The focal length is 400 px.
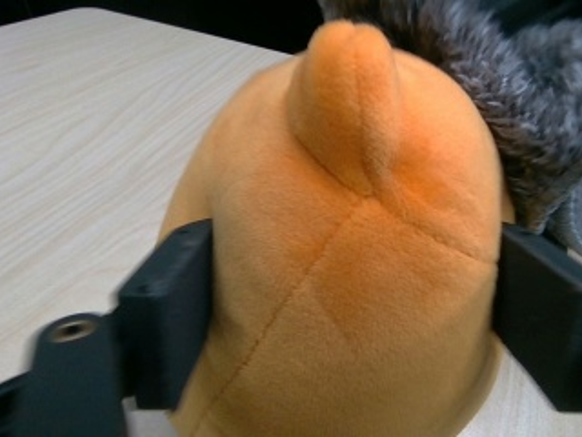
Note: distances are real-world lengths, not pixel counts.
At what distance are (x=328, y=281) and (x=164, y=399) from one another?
0.035 m

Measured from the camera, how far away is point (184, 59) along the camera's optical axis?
1.356ft

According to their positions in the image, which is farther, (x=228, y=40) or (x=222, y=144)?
(x=228, y=40)

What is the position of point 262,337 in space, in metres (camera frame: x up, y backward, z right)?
(-0.023, -0.078, -0.005)

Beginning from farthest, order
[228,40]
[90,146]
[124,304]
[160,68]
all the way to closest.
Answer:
[228,40]
[160,68]
[90,146]
[124,304]

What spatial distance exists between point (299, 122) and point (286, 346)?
0.043 m

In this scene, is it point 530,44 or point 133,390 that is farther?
point 530,44

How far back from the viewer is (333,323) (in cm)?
7.5

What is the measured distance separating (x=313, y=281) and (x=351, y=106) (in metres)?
0.033

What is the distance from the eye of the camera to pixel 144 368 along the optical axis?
0.221ft

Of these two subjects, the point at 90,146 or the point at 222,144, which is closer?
the point at 222,144

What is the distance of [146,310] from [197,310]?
1.6 cm

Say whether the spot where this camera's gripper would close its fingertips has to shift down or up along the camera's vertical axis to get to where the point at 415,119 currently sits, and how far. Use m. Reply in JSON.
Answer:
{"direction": "up", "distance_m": 0.026}

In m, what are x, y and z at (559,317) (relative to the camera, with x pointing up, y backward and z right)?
(-0.018, -0.068, 0.048)

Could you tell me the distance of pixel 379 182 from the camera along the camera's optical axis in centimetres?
7.3

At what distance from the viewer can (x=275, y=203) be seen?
7.8cm

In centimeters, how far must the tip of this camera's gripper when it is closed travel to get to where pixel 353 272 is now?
3.9

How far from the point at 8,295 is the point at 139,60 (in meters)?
0.289

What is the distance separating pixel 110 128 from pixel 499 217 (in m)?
0.296

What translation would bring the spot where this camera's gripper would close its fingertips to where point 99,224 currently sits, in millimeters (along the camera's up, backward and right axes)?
(4, -115, -124)

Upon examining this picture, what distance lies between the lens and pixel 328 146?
7.3cm

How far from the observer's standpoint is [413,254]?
73 millimetres

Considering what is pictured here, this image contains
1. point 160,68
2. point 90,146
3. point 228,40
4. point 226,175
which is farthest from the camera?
point 228,40

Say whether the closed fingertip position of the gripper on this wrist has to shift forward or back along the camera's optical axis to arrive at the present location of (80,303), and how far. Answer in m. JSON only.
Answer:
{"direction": "forward", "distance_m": 0.076}

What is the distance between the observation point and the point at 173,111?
331mm

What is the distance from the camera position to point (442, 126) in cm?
7.4

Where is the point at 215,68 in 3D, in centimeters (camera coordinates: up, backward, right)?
(15.2, -40.3, -7.6)
